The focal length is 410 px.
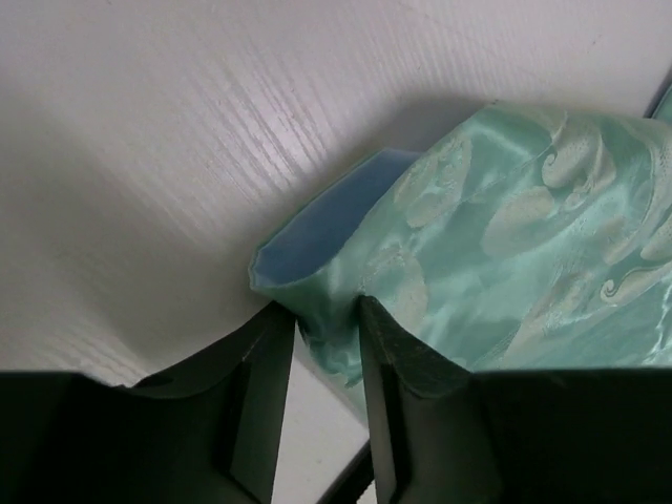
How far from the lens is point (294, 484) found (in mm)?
183

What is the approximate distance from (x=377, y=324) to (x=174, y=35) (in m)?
0.09

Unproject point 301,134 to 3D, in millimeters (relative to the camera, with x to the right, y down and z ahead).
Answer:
(-12, -40, 134)

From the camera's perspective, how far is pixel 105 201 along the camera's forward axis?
111 mm

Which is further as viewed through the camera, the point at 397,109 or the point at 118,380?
the point at 397,109

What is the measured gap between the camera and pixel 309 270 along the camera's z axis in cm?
12.5

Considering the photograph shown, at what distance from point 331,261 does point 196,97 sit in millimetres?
61

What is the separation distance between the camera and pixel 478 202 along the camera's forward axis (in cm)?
15.6

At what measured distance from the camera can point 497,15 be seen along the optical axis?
0.524 feet

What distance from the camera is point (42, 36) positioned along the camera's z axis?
95mm

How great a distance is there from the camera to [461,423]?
0.03 metres

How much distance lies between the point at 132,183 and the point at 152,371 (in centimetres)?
6.1

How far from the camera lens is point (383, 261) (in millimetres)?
144

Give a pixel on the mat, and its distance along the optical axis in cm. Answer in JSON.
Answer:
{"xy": [504, 231], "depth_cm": 16.7}

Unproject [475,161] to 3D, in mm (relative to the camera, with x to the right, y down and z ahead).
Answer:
(49, -35, 149)

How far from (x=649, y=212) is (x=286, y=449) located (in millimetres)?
206

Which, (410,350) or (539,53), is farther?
(539,53)

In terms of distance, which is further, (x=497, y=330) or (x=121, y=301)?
(x=497, y=330)
